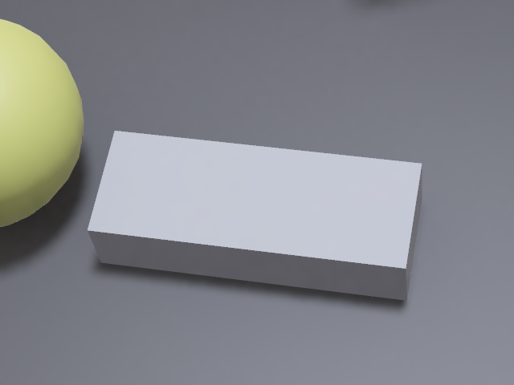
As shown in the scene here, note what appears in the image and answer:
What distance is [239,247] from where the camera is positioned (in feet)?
1.586

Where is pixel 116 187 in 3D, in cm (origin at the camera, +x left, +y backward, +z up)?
(4.8, -50.0, 0.2)

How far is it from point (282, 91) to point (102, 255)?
93mm

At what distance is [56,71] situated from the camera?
493mm

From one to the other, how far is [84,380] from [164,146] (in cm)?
8.5

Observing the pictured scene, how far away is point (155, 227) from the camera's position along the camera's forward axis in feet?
1.610

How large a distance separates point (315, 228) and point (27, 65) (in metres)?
0.110

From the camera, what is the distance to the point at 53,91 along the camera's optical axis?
48.7 centimetres

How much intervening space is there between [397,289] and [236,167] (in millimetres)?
69

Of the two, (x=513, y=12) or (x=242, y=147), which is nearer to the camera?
(x=242, y=147)

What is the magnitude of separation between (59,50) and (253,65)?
7.6 centimetres

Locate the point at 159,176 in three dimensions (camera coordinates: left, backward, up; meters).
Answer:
(0.034, -0.500, 0.005)

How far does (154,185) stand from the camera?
1.636 ft

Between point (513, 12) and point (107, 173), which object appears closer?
point (107, 173)

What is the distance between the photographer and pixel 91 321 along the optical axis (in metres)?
0.502

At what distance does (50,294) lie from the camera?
0.509 meters

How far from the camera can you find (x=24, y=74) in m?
0.480

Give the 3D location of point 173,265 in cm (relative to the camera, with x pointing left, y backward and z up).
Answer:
(2.9, -50.5, -2.5)

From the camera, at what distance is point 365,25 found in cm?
55.3

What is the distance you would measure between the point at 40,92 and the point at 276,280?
0.335ft
